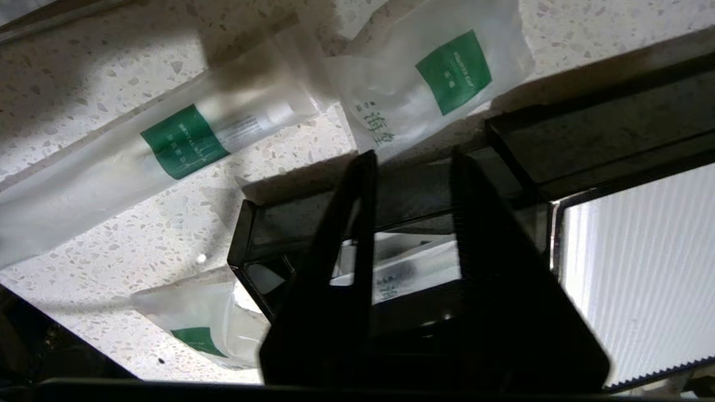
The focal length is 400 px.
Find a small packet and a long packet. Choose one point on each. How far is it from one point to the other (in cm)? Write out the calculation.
Small packet: at (442, 75), depth: about 16.9 cm
Long packet: at (184, 140), depth: about 17.3 cm
Gap in the image plane: about 11.4 cm
Depth gap = 17.3 - 16.9 = 0.4 cm
Total distance = sqrt(gap in the image plane^2 + depth gap^2) = sqrt(11.4^2 + 0.4^2) = 11.4 cm
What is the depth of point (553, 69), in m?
0.196
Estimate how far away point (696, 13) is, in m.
0.192
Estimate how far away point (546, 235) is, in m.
0.170
